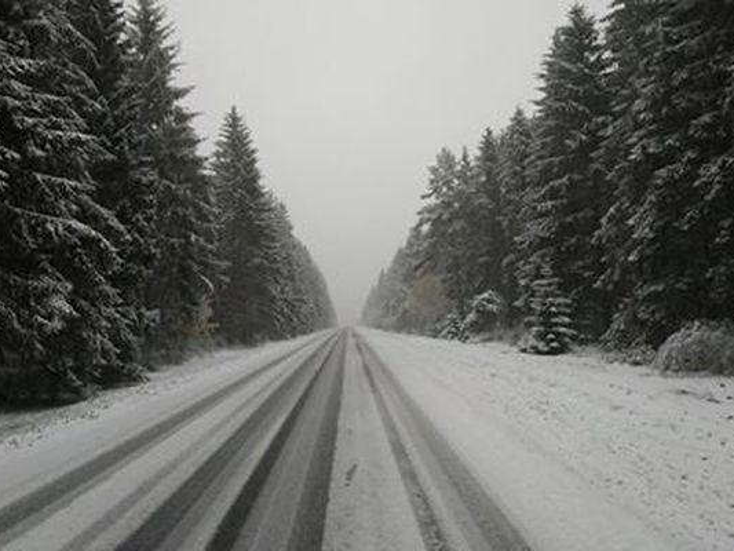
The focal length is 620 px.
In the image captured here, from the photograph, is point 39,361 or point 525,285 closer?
point 39,361

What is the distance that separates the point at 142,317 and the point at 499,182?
28005 mm

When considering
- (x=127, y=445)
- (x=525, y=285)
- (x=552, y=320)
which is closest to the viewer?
(x=127, y=445)

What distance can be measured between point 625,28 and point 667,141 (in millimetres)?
8173

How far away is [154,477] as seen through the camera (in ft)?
23.0

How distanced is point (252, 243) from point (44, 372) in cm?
2511

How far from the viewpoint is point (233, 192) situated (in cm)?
3819

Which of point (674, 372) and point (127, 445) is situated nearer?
point (127, 445)

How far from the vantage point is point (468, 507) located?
19.5 feet

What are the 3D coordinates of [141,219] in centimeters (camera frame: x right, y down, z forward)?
(-654, -162, 1773)

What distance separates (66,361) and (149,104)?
42.9 feet

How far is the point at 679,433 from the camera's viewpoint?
30.4 ft

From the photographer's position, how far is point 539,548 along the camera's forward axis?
16.3ft

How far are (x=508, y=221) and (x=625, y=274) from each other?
15561mm

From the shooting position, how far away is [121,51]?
700 inches

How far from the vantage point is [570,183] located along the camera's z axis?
85.8 feet

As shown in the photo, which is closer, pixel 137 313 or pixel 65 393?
pixel 65 393

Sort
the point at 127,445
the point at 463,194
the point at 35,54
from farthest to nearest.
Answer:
the point at 463,194
the point at 35,54
the point at 127,445

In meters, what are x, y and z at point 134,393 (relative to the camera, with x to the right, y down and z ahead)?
(-5.60, 2.83, 14.73)

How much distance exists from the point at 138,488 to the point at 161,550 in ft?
6.18

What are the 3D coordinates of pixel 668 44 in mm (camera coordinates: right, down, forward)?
(8399, -6428, 17406)

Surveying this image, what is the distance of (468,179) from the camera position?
48.2 meters

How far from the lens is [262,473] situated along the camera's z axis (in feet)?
23.7
